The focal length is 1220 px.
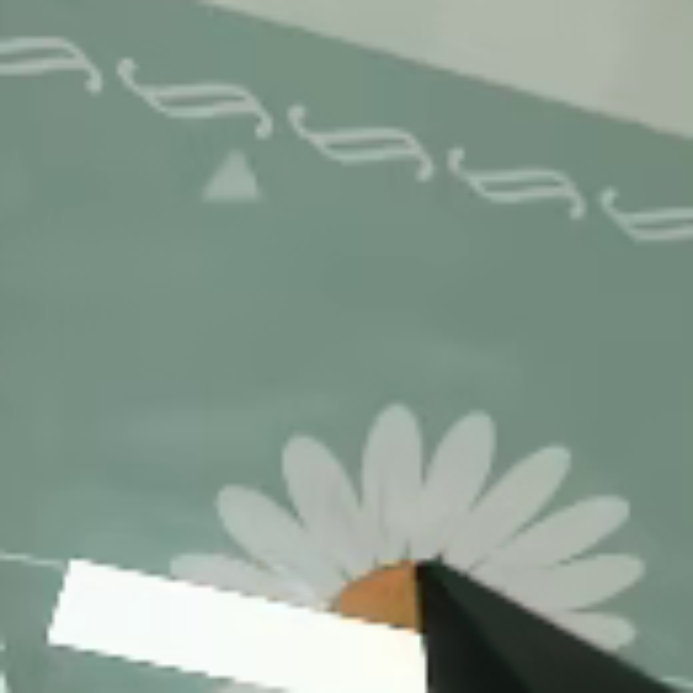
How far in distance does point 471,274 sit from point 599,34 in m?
0.055

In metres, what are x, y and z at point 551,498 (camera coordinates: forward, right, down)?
(0.300, 0.048, 0.036)

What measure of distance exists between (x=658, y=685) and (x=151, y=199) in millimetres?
142

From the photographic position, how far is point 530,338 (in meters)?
0.281

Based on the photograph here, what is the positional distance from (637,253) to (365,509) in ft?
0.276

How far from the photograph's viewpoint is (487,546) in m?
0.303

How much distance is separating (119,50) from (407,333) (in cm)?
8.8

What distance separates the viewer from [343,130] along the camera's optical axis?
0.253 metres

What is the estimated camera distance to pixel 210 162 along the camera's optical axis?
0.250m

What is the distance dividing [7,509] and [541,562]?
0.130 metres

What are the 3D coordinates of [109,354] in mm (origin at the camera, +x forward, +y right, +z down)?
(262, -51, 2)

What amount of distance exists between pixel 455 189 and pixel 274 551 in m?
0.096

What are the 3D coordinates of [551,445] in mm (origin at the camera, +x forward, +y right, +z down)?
(294, 47, 23)

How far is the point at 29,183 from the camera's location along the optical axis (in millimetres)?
243

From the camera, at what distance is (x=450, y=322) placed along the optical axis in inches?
10.87

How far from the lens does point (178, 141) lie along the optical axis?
246 millimetres

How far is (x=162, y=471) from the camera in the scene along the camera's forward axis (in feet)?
0.910

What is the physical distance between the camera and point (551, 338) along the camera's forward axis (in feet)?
0.927
